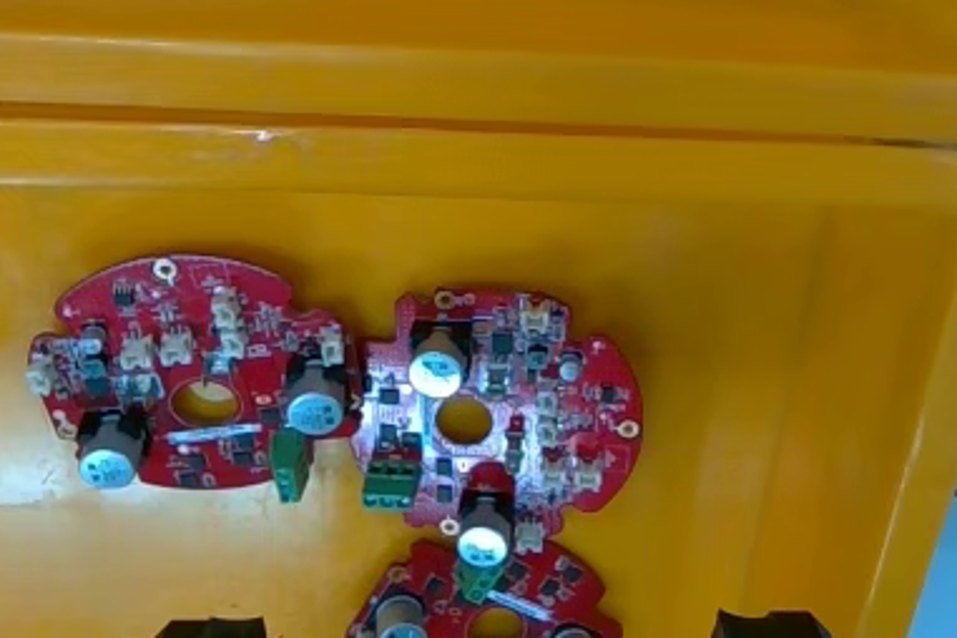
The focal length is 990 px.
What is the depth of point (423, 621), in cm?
31.9
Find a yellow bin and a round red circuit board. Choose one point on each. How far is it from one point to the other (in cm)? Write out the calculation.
Yellow bin: pixel (812, 375), depth ≈ 30.1 cm
Round red circuit board: pixel (561, 420), depth ≈ 29.6 cm
Offset in the image plane ≈ 7.8 cm
Depth offset = 30.1 − 29.6 = 0.5 cm
Distance = √(offset in the image plane² + depth offset²) = √(7.8² + 0.5²) = 7.8 cm
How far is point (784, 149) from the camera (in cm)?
21.2
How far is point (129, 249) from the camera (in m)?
0.277
